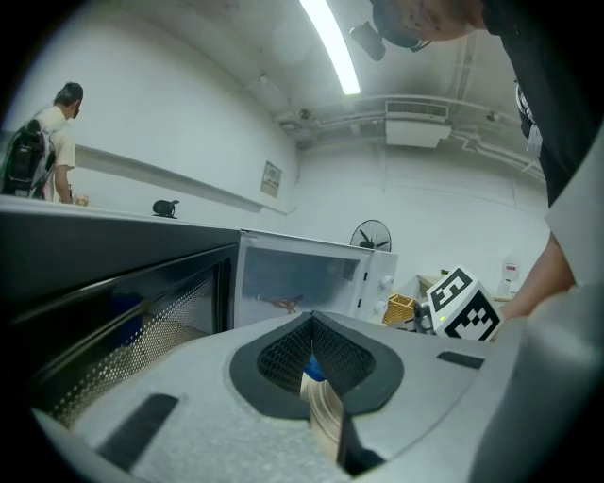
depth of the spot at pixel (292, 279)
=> around 0.53 meters
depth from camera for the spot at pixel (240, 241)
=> around 0.24 meters
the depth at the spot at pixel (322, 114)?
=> around 2.00 meters
